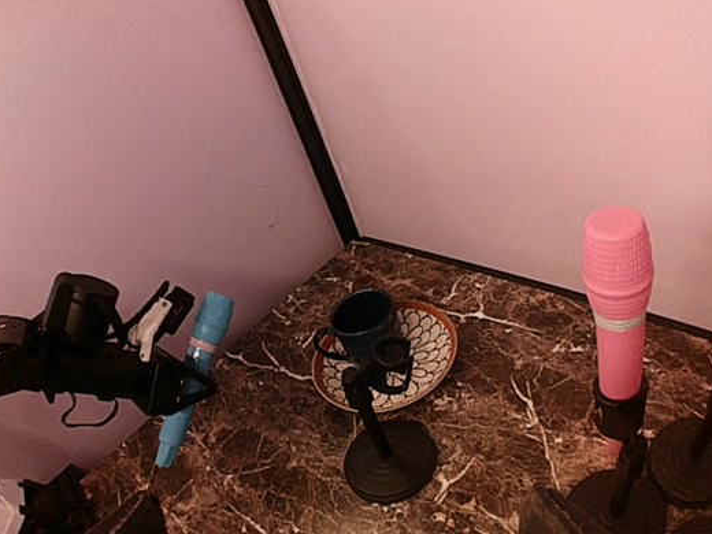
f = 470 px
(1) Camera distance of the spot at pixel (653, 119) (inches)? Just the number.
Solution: 17.1
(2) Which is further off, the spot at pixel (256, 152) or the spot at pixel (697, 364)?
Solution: spot at pixel (256, 152)
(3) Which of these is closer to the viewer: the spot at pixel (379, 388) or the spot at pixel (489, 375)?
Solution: spot at pixel (379, 388)
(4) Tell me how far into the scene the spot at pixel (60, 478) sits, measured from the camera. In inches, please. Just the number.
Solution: 25.1
